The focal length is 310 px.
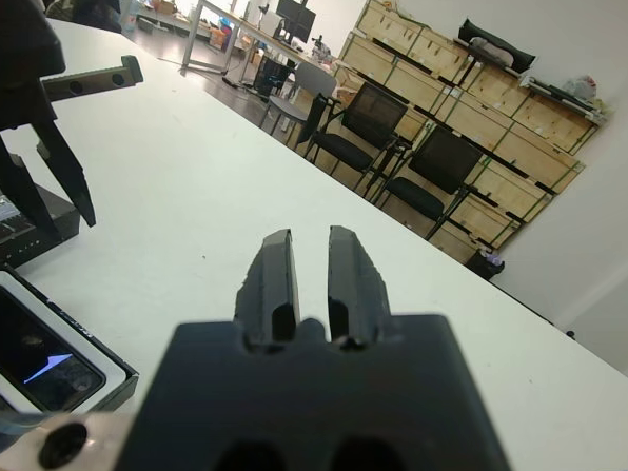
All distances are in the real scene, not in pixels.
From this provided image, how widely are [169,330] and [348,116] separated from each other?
290.1 cm

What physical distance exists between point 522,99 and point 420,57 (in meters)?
0.922

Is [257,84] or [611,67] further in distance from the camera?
[257,84]

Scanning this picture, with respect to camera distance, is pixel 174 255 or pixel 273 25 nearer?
pixel 174 255

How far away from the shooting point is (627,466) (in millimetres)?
324

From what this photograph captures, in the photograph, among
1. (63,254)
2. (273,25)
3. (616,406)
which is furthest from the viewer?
(273,25)

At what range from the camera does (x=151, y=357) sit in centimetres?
19.7

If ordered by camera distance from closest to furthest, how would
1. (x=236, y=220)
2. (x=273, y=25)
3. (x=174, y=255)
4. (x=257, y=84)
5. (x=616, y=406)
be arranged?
(x=174, y=255), (x=236, y=220), (x=616, y=406), (x=273, y=25), (x=257, y=84)

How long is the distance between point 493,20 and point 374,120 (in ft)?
4.170

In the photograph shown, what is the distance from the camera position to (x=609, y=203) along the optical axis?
2391 mm

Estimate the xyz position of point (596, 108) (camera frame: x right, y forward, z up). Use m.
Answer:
(2.253, 2.452, 1.017)

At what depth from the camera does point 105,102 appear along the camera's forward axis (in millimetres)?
452

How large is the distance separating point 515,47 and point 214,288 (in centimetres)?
337.3

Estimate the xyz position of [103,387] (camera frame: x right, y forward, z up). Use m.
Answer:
(-0.105, 0.153, -0.076)

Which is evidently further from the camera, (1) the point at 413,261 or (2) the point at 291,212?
(1) the point at 413,261

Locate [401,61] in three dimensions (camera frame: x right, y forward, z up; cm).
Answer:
(79.5, 288.0, 156.8)

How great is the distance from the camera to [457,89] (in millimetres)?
2749

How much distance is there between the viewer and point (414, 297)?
0.413 meters

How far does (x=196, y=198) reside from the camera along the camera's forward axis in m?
0.364

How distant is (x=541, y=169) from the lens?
2.605 metres

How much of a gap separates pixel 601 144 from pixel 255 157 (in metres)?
3.065

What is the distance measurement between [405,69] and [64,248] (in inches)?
126.62

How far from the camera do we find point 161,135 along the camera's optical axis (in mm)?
450
